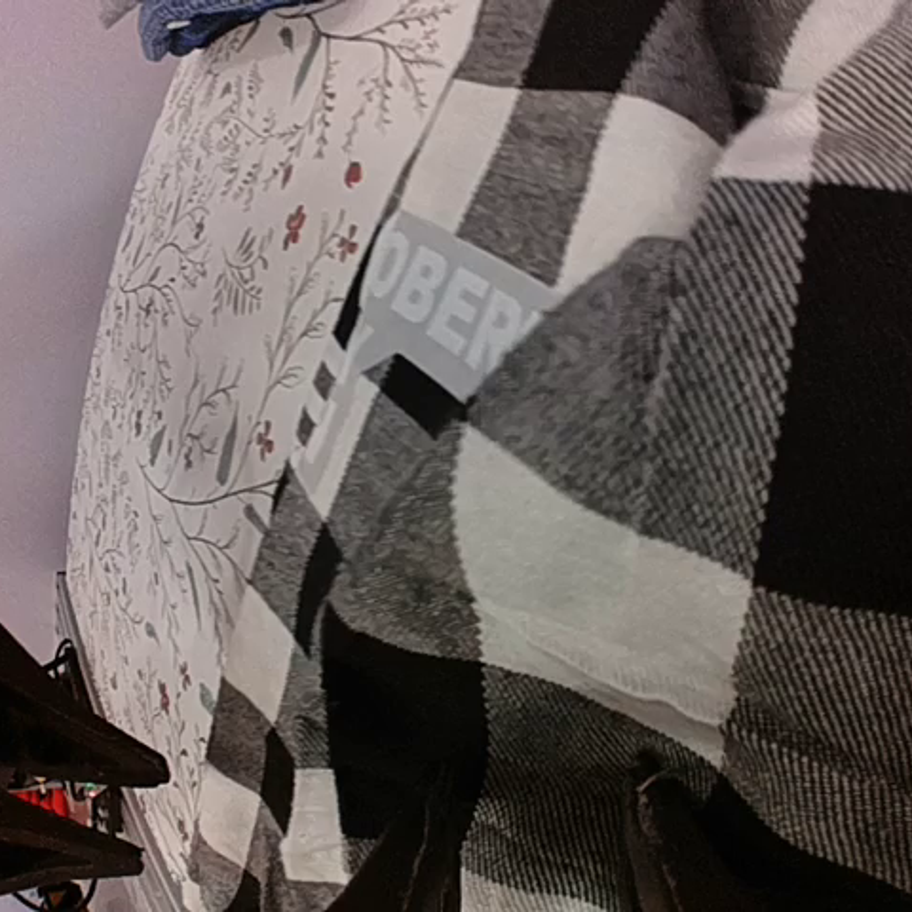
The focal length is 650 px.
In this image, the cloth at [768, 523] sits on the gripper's right.
